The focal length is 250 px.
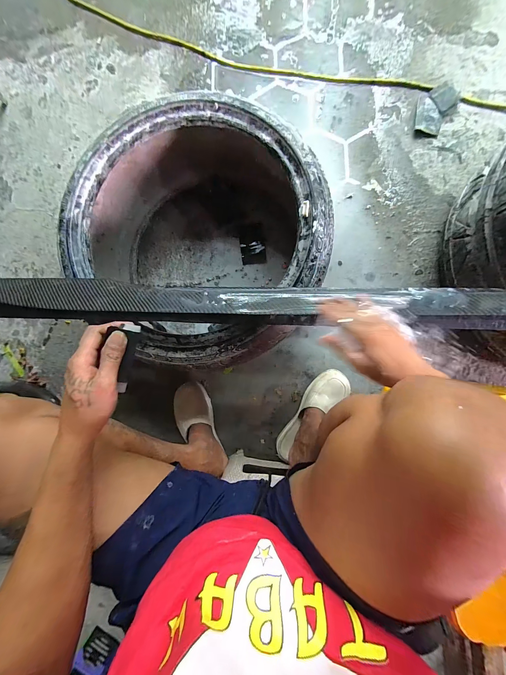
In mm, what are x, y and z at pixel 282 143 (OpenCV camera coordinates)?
(60, -392, 501)

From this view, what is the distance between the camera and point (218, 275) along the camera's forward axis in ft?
2.411

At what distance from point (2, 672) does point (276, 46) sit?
4.451 feet

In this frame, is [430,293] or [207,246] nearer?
[430,293]

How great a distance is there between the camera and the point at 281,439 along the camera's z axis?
2.121ft

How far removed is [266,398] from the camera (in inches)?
27.77

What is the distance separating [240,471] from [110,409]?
1.279 feet

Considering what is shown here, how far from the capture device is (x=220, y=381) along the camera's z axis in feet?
2.362

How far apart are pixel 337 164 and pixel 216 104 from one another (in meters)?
0.381

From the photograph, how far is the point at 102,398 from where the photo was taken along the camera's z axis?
0.280m

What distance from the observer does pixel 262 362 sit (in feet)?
2.331

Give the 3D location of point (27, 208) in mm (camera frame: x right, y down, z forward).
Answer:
(-747, -427, 819)

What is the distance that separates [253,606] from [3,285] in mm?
689

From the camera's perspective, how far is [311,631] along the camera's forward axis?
0.754ft

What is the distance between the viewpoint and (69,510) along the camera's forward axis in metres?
0.275

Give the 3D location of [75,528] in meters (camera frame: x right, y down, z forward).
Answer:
(-0.200, 0.215, 0.279)

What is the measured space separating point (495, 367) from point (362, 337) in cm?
58.5

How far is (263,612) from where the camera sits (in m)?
0.237

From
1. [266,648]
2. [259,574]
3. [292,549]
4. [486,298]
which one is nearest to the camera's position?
[266,648]

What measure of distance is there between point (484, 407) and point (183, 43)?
48.47 inches

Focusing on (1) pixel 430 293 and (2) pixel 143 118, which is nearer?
(1) pixel 430 293

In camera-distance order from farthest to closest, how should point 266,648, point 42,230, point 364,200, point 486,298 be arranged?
point 42,230 > point 364,200 > point 486,298 > point 266,648

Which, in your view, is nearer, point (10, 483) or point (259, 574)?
point (259, 574)
